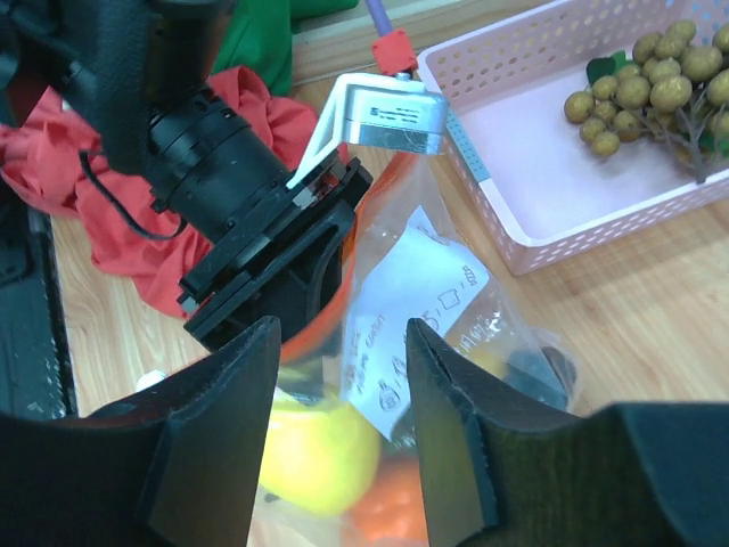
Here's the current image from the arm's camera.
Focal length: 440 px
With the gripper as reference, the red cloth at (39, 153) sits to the left.
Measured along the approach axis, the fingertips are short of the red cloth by 0.286 metres.
